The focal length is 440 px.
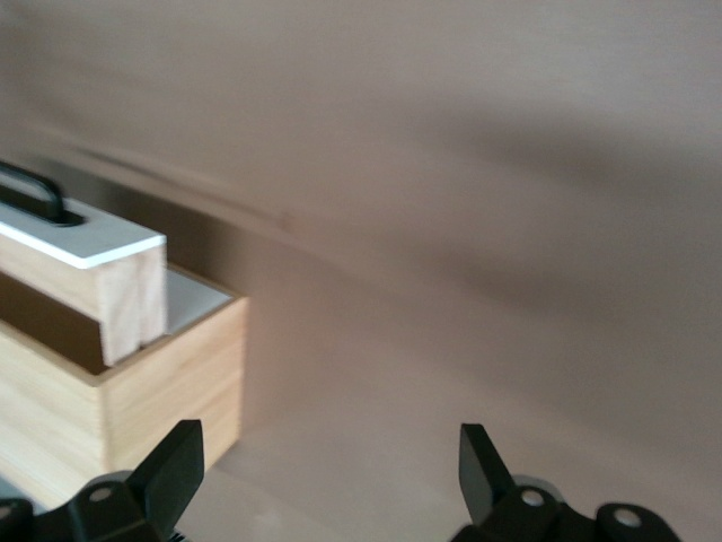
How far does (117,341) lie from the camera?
0.40 m

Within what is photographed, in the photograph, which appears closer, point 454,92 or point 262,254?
point 454,92

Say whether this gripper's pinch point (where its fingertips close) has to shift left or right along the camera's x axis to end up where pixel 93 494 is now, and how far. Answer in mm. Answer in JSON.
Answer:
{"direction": "left", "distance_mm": 56}

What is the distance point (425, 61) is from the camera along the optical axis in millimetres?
361

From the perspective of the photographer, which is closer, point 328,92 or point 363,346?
point 328,92

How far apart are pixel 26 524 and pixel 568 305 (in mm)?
384

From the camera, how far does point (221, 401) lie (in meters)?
0.58

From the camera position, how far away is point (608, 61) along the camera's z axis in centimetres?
31.0

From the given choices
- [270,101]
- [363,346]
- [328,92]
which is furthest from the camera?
[363,346]

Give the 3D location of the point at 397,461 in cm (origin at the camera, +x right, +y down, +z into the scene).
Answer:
(4.2, 23.3, 53.7)

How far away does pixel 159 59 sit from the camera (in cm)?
47.5

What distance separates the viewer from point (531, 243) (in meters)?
0.38

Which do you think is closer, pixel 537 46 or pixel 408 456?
pixel 537 46

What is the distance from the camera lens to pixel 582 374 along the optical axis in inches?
15.73

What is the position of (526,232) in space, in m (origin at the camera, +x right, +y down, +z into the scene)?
(0.140, -0.035, 0.376)

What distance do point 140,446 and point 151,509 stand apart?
15.75 inches

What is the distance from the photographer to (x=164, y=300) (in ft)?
1.42

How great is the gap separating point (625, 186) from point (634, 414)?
20.9 cm

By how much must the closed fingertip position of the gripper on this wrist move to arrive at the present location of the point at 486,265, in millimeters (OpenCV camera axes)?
(124, -66, 238)

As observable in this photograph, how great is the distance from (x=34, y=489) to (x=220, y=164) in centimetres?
44.0

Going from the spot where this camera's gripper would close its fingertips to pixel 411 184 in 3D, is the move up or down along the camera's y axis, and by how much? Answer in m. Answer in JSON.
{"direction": "up", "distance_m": 0.141}

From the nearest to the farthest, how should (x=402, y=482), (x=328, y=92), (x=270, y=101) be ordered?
(x=328, y=92) < (x=270, y=101) < (x=402, y=482)

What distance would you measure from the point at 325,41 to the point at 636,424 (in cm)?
44.8

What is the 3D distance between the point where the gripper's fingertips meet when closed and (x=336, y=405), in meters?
0.40

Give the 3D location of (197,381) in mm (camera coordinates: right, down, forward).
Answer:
(-195, 127, 510)

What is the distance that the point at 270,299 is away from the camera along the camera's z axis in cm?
53.1

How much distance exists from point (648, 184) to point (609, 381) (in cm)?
17.7
